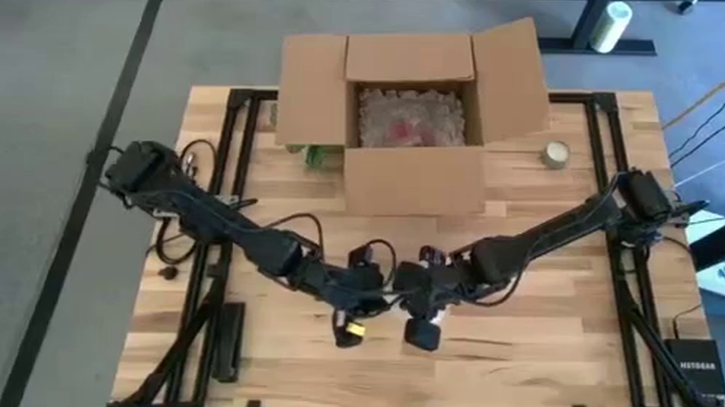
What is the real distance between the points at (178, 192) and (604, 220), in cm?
60.6
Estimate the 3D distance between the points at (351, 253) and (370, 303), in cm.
10.7
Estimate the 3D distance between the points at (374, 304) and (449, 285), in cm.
20.2
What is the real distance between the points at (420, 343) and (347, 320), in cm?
13.1
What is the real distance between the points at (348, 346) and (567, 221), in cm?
41.9
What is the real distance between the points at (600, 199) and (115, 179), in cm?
69.6
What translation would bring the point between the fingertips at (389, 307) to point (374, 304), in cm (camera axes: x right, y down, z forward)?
-2.4, -1.7, -4.0
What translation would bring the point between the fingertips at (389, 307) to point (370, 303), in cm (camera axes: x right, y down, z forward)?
-3.0, -2.7, -6.3
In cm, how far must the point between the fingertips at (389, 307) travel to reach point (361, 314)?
7.8
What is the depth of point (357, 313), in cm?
81.9
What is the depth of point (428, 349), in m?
0.783
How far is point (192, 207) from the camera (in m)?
0.673
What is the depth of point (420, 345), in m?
0.773
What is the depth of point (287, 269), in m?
0.736
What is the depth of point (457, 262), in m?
0.721
